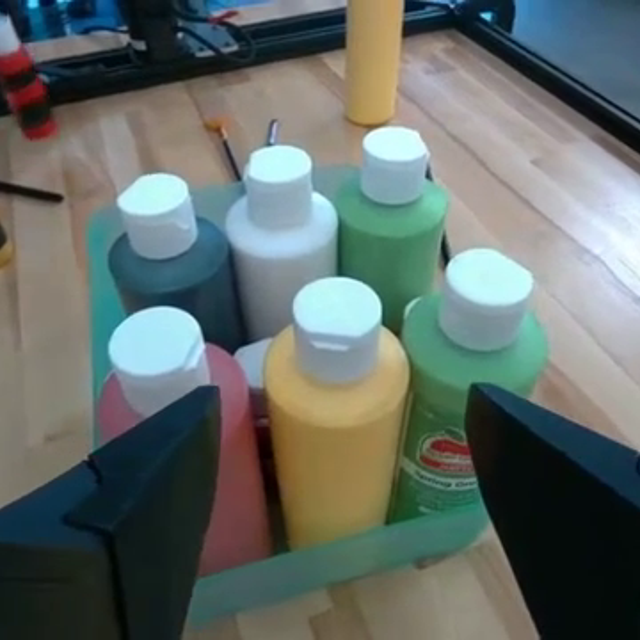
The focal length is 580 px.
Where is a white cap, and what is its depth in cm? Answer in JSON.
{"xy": [157, 349], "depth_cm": 16.5}
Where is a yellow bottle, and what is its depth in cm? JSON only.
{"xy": [335, 356], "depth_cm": 17.2}
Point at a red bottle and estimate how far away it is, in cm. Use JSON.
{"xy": [27, 95], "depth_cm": 48.8}
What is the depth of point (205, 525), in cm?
9.4
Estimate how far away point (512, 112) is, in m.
0.575
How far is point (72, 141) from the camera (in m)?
0.565
